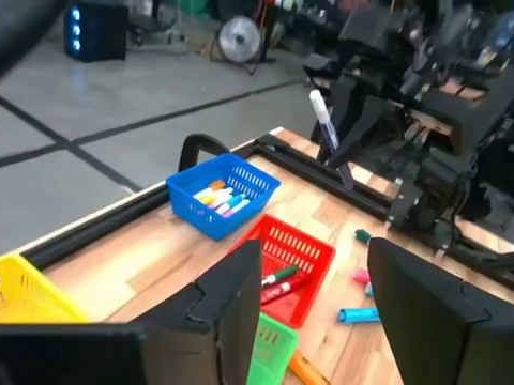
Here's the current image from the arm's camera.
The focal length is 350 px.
[request] A point further along the ray from the blue marker at [364, 314] past the green-capped marker at [278, 276] lies on which side of the green-capped marker at [278, 276], right or left?
[reply] left
[request] To drag the yellow basket at [0, 293] toward the middle of the image, which side of it do you hold, right or left?
[reply] right
[request] In standard image pixel coordinates, would the check x(the blue marker at [364, 314]) < x(the green-capped marker at [278, 276]) pass?
[reply] no
